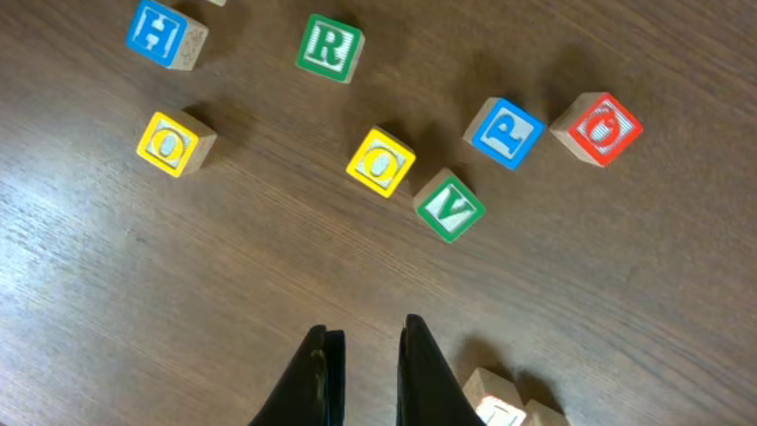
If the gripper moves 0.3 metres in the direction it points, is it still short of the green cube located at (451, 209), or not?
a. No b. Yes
a
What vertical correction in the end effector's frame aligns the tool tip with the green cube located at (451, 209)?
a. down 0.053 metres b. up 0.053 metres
a
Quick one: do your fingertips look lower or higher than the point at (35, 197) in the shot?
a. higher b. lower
b
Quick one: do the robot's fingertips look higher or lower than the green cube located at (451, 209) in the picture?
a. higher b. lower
b
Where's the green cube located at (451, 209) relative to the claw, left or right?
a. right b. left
a
